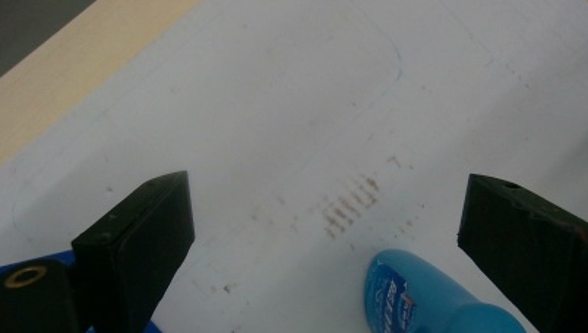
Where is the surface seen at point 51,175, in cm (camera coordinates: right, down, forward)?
(-24.9, 1.0, 32.4)

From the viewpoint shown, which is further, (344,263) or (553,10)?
(553,10)

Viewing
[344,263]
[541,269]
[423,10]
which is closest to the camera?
[541,269]

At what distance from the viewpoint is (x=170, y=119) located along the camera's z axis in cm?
32.8

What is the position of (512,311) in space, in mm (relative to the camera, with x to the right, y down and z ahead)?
(222, 148, 321)

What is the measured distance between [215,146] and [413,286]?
0.725 feet

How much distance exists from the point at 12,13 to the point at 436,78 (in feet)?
1.550

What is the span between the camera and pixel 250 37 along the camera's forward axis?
1.103 feet

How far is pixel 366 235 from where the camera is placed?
1.057 ft

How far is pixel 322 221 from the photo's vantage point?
32.2cm

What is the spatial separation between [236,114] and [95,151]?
5.90 inches

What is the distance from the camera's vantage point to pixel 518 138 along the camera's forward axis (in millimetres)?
333

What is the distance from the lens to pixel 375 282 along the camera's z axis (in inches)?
11.11

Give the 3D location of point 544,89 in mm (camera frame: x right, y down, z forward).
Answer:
(268, -82, 337)

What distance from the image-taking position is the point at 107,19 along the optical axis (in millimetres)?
339

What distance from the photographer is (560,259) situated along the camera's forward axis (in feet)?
0.209

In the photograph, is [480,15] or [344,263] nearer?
[344,263]

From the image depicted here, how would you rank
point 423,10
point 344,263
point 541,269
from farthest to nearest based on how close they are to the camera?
1. point 423,10
2. point 344,263
3. point 541,269

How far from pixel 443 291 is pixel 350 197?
14.1 cm

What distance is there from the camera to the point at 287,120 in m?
0.330

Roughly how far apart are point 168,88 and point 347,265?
10.20 inches

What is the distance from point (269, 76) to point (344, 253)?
0.649 feet

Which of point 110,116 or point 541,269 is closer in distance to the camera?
point 541,269
